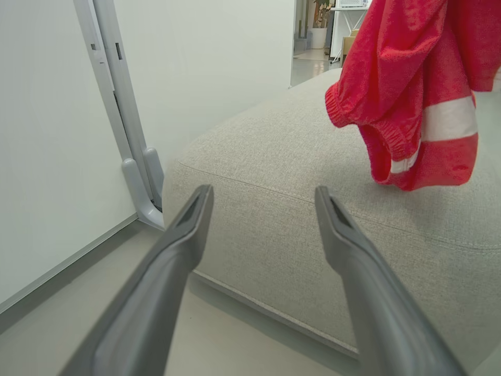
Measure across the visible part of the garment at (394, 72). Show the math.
Actual span ≈ 12.1 cm
Edge pixels: (347, 56), (475, 101)
Span in the image = √((475 - 347)² + (101 - 56)²) = 136 px
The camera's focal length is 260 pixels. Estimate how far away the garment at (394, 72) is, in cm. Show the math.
Distance from the camera = focal length · actual span / span in the image = 260 · 12.1 / 136 = 23.1 cm
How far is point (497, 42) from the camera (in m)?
0.191
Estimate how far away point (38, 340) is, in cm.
48.6
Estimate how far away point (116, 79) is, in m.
0.581
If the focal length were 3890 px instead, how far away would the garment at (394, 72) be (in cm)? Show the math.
Distance from the camera = focal length · actual span / span in the image = 3890 · 12.1 / 136 = 346.1 cm
